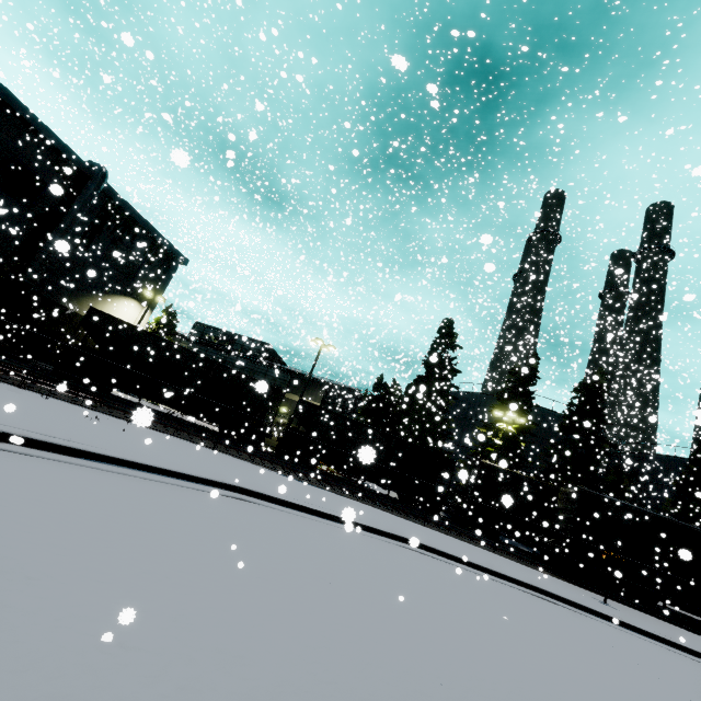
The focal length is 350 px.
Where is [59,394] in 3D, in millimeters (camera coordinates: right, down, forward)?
(-12244, 1868, 14758)

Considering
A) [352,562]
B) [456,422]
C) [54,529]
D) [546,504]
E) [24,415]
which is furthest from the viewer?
[456,422]

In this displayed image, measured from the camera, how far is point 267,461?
1894 cm

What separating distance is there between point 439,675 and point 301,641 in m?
1.99

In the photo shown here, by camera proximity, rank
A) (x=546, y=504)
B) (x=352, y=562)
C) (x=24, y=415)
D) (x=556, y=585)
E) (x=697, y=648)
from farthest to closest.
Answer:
1. (x=546, y=504)
2. (x=556, y=585)
3. (x=697, y=648)
4. (x=24, y=415)
5. (x=352, y=562)

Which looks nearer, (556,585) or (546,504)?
(556,585)

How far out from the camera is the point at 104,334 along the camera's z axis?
19.5 m

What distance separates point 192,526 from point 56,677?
407cm

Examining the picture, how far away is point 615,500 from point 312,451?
18048 mm

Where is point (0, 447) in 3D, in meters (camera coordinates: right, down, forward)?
(-6.46, 1.79, 6.47)

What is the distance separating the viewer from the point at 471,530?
24.3 meters

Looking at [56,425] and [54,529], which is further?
[56,425]

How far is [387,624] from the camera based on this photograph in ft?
17.9

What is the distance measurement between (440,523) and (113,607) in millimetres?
20078

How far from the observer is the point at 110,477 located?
7391 mm

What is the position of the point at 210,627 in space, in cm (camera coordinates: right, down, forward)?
(-148, 294, 373)

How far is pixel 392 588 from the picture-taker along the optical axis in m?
7.29

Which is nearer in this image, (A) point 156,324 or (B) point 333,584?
(B) point 333,584

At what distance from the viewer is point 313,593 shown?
18.4 feet

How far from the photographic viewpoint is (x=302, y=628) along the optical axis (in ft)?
14.5

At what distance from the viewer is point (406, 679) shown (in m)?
4.18

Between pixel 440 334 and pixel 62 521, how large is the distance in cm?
3647

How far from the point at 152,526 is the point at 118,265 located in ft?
118
